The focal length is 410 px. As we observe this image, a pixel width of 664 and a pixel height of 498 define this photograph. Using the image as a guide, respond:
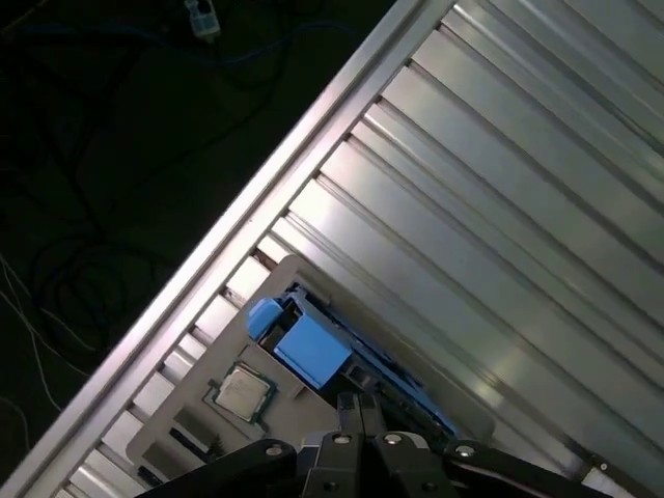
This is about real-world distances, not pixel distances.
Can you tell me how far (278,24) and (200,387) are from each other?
1114 mm

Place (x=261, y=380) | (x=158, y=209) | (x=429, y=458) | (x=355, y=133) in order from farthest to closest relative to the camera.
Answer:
(x=158, y=209) > (x=355, y=133) > (x=261, y=380) > (x=429, y=458)

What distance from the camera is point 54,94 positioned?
43.90 inches

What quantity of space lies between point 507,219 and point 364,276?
0.414 ft

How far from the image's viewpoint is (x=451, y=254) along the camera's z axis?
13.08 inches

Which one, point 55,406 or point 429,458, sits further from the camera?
point 55,406

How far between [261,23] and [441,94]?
3.276 feet

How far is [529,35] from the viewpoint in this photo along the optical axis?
335 millimetres

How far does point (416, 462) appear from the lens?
3.83 inches

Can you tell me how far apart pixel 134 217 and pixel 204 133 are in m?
0.30

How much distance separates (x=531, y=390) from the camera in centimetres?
33.3

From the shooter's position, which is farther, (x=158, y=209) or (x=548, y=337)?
(x=158, y=209)

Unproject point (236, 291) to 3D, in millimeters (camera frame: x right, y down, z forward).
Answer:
(-76, 29, 327)

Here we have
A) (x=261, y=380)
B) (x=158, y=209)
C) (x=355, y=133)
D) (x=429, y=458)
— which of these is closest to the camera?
(x=429, y=458)

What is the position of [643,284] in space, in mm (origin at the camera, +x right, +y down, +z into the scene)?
(258, 25, 336)

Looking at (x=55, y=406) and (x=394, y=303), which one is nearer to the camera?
(x=394, y=303)

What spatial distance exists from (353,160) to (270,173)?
0.221ft

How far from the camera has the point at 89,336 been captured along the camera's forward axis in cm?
113.6

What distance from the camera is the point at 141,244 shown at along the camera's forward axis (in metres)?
1.13

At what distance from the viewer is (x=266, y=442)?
108 mm

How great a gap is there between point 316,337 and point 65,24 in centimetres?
135.4

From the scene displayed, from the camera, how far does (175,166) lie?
1125mm

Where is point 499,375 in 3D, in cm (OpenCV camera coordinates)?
(13.7, 9.8, 33.3)
